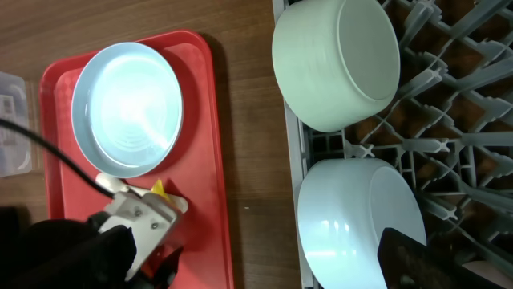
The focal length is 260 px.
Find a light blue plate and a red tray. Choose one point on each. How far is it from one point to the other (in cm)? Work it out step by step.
Light blue plate: pixel (127, 104), depth: about 37.2 cm
Red tray: pixel (189, 171), depth: about 34.7 cm
Offset across the image: about 13.4 cm
Depth offset = 37.2 - 34.7 = 2.5 cm
Straight-line distance = sqrt(offset across the image^2 + depth offset^2) = sqrt(13.4^2 + 2.5^2) = 13.6 cm
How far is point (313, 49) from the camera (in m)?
0.177
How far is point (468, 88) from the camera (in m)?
0.243
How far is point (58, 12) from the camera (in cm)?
41.2
